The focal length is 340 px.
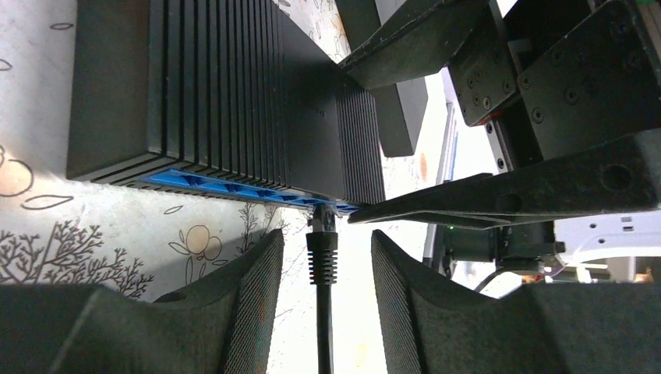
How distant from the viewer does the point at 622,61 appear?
0.319 feet

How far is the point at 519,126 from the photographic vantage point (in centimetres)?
17.1

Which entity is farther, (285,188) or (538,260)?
(538,260)

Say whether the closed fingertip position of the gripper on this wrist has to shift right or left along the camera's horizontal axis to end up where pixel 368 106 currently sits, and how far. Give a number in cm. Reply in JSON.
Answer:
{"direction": "right", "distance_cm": 2.2}

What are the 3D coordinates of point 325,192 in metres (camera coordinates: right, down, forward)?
(-0.003, 0.001, 0.128)

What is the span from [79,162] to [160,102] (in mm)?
26

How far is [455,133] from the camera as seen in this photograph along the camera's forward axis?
0.696 meters

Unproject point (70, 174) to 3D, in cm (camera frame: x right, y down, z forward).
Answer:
(-6.3, -0.4, 7.9)

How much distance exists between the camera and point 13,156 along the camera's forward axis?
0.237 feet

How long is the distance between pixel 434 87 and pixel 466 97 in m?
0.367

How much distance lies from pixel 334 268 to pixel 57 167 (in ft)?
0.329

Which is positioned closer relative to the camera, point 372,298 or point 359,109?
point 359,109

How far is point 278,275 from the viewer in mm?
122

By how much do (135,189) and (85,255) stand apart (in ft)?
0.070

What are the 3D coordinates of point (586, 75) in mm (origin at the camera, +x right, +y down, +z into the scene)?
(84, -38, 109)

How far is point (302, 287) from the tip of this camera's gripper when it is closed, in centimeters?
3.9

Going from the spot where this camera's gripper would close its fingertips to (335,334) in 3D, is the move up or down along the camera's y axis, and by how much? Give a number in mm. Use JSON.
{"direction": "down", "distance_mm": 67}

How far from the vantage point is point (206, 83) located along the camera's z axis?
83 mm

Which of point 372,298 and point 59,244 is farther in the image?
point 372,298

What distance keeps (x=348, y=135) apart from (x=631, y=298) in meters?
0.128

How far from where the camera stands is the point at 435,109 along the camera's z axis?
0.514 meters

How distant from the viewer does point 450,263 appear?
0.490 meters

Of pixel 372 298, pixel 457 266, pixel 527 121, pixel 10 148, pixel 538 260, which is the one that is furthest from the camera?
pixel 457 266

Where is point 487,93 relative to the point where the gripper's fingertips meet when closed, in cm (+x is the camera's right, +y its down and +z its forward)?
(7.8, -6.6, 1.4)

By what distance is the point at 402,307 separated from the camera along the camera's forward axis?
7.8 cm

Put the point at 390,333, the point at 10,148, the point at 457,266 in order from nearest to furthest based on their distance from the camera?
the point at 10,148
the point at 390,333
the point at 457,266

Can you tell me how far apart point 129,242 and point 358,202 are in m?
0.093
